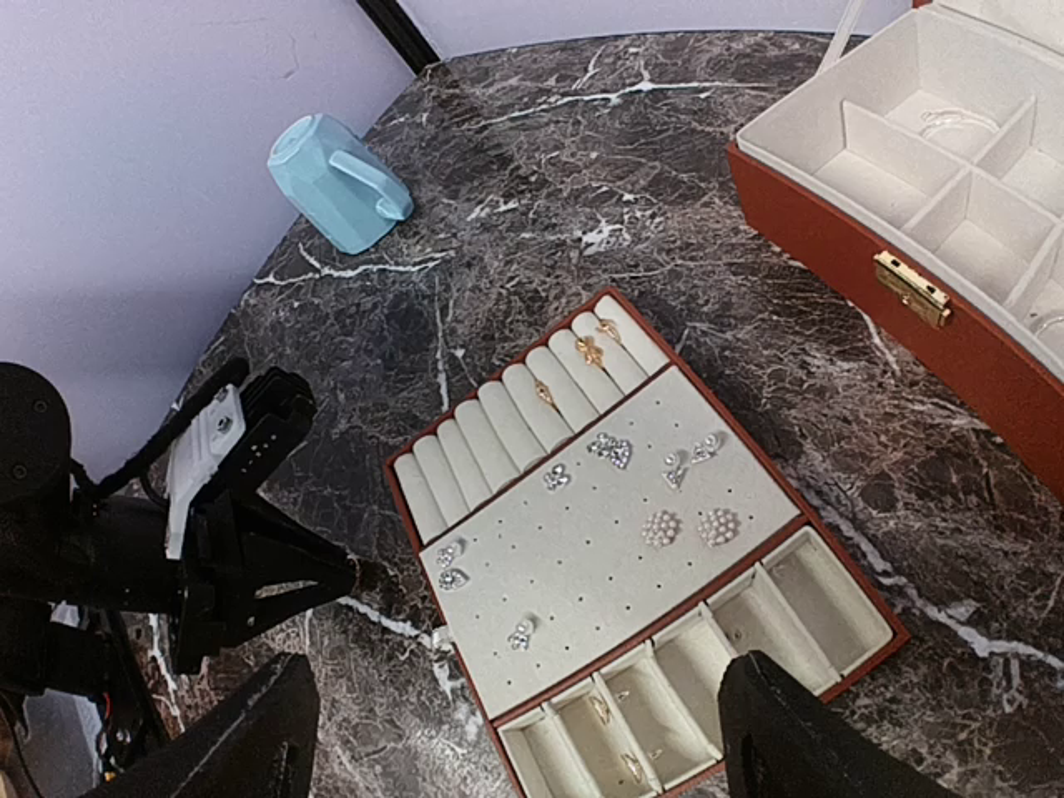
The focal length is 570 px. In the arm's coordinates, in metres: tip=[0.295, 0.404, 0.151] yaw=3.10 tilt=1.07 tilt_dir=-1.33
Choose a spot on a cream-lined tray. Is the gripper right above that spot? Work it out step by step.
Cream-lined tray: at (596, 635)
Where the gripper would land: (671, 696)
Offset right in the image ≈ -0.027 m
Offset up in the image ≈ 0.027 m
Image right, in the arm's axes = (cos(yaw), sin(yaw)) = (cos(3.10), sin(3.10)) = (-0.999, 0.042)
Image up, in the arm's axes = (-sin(yaw), cos(yaw)) = (-0.042, -0.999)
Move = offset right × image right + offset up × image up = -0.027 × (-0.999, 0.042) + 0.027 × (-0.042, -0.999) = (0.026, -0.028) m
New position = tip + move = (0.295, 0.404) + (0.026, -0.028) = (0.321, 0.376) m
Length of the move = √(0.026² + (-0.028)²) = 0.038 m
Lined up (within 0.02 m)? 0.038 ≥ 0.02, so no
